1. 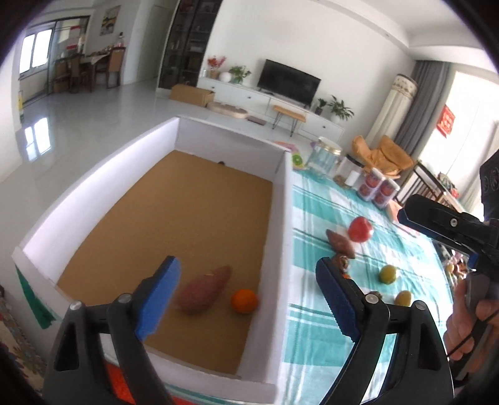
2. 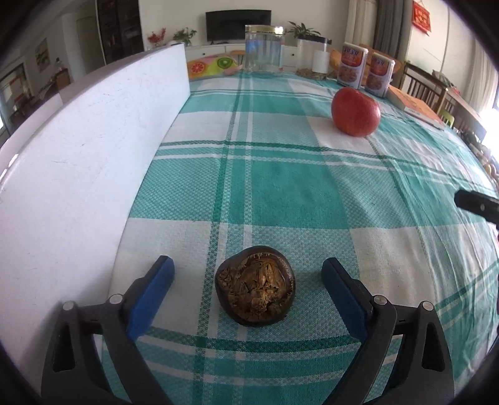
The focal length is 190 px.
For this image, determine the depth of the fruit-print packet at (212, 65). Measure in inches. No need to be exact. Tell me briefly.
Around 13 in.
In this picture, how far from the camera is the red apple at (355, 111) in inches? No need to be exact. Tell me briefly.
It's about 7 in away.
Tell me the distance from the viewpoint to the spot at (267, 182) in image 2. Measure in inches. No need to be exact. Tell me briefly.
Maybe 6 in.
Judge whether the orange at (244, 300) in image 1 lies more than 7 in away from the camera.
Yep
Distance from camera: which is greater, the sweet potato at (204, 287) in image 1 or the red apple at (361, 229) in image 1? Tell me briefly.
The red apple is further away.
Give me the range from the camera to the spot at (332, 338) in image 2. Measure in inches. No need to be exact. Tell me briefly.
About 3 in.
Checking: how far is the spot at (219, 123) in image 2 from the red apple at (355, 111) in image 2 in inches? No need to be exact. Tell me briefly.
That's roughly 6 in.
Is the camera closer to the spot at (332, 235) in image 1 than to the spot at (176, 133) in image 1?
Yep
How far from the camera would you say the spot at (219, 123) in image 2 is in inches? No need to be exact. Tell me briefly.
I'd say 8 in.
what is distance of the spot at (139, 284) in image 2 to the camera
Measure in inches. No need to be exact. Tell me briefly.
Depth: 3 in.
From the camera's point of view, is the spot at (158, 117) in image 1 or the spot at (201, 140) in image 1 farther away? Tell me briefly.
My answer is the spot at (158, 117) in image 1.
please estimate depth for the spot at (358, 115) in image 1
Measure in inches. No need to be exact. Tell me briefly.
About 94 in.
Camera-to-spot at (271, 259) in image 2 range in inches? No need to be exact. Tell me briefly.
The depth is 4 in.
